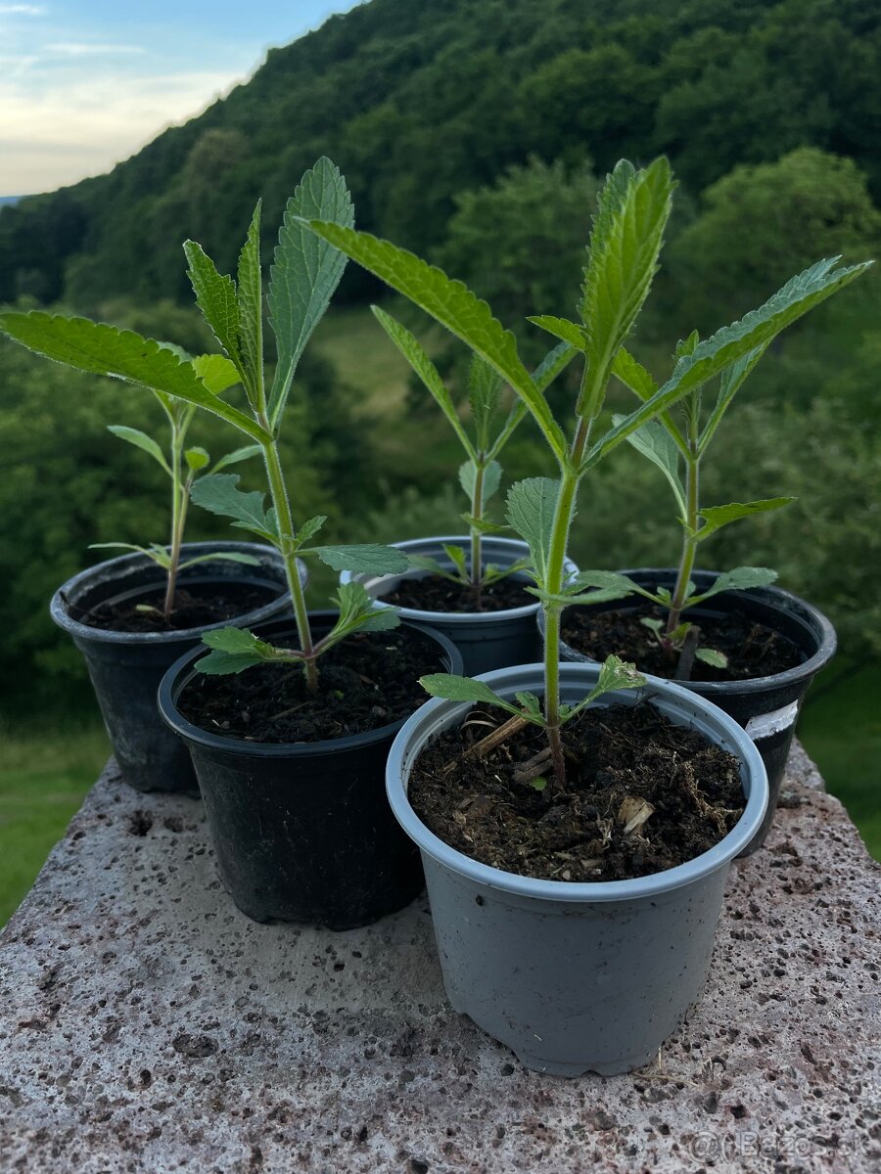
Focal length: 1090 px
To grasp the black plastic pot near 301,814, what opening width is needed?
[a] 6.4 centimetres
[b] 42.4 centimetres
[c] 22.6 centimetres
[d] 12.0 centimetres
d
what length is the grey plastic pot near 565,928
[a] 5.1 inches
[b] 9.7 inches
a
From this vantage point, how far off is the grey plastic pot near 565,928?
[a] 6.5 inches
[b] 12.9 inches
b
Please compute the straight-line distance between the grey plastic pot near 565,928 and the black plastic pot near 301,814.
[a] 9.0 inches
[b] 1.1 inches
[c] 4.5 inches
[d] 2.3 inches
c
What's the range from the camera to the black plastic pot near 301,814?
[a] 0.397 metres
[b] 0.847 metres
a
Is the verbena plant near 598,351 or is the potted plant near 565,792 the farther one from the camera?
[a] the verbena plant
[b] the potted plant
b
